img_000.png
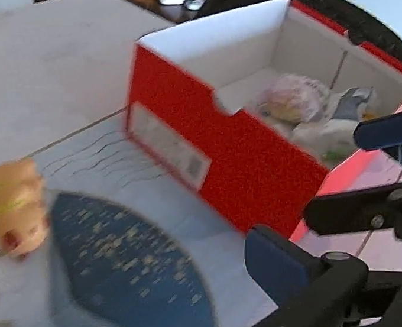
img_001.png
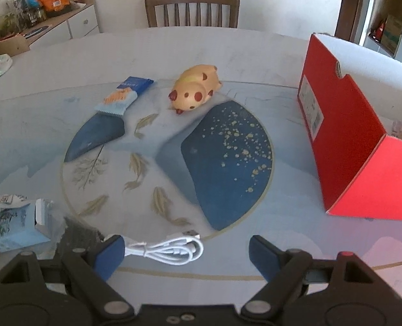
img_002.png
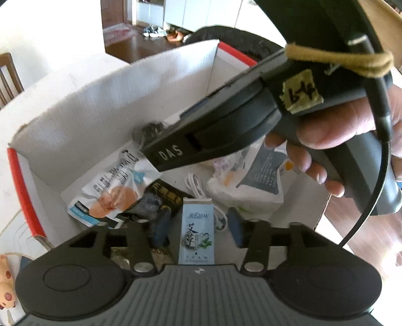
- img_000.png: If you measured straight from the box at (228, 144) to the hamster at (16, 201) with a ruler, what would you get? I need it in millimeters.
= 175
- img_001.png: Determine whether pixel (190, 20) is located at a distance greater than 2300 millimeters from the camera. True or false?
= false
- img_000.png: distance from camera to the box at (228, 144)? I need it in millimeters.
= 366
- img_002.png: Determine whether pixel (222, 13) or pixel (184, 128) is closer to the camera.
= pixel (184, 128)
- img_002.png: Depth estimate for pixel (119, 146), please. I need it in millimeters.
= 242
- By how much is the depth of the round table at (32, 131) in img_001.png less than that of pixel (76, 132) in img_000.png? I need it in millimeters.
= 141
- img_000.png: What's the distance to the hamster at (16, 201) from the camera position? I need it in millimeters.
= 307
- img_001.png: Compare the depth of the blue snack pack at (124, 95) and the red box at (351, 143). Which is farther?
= blue snack pack
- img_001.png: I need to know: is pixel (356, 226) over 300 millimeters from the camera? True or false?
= false
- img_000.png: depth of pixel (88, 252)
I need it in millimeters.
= 344
